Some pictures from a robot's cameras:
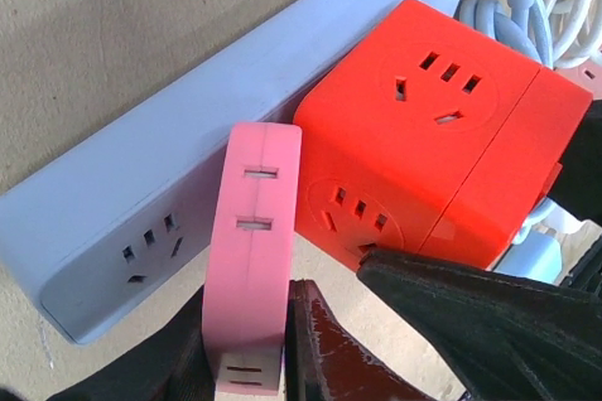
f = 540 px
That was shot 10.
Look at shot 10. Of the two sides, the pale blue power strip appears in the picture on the left.
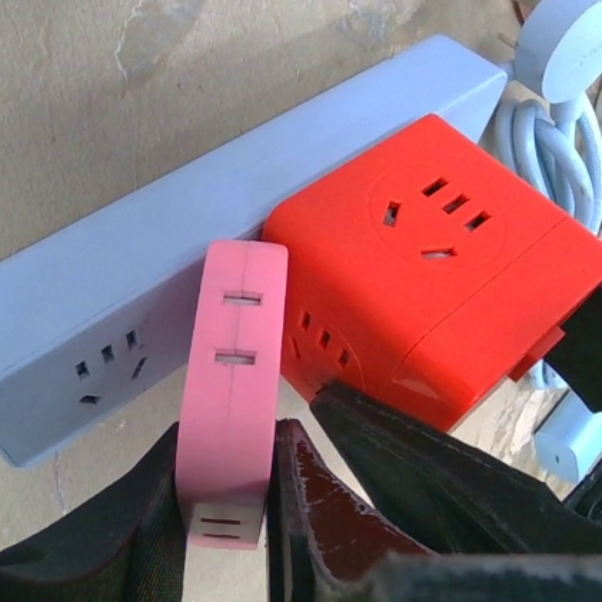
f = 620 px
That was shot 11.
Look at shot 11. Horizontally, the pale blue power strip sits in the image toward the left.
